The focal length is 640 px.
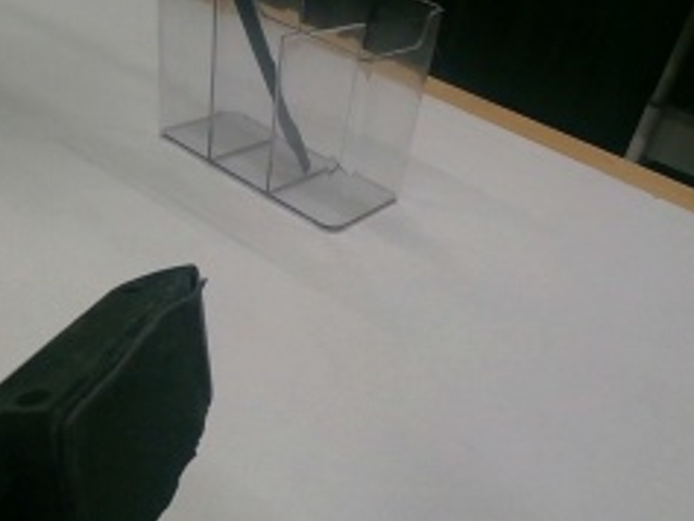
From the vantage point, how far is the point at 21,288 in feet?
0.796

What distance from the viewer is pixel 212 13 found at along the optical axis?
294 millimetres

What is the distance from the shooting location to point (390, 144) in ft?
1.015

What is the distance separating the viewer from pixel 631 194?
40.0cm

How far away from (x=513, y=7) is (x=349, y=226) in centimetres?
147.7

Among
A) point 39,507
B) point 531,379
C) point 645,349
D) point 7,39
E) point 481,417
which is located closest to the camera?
point 39,507

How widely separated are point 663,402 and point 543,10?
1530mm

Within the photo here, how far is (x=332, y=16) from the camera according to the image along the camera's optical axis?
321 mm

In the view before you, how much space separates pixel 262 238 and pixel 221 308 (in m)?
0.053

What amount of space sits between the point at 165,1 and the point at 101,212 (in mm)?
107

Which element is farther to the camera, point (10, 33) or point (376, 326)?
point (10, 33)

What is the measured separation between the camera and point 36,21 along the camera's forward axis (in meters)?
0.466

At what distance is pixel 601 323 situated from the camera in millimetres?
280

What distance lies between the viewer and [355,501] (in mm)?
189

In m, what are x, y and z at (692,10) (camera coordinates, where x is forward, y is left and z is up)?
(1.403, -0.809, 0.588)

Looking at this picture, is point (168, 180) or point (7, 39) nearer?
point (168, 180)

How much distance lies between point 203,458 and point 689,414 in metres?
0.184

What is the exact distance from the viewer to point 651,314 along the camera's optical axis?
0.292m

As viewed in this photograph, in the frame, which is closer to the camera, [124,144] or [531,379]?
[531,379]

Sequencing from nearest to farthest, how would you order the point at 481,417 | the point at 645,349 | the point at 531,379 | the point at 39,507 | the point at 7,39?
the point at 39,507, the point at 481,417, the point at 531,379, the point at 645,349, the point at 7,39

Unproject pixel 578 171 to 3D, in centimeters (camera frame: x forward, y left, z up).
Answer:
(41.8, -15.7, 6.1)

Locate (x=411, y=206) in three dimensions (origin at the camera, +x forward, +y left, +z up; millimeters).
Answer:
(340, -35, 29)

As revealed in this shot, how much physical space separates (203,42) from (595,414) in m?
0.238
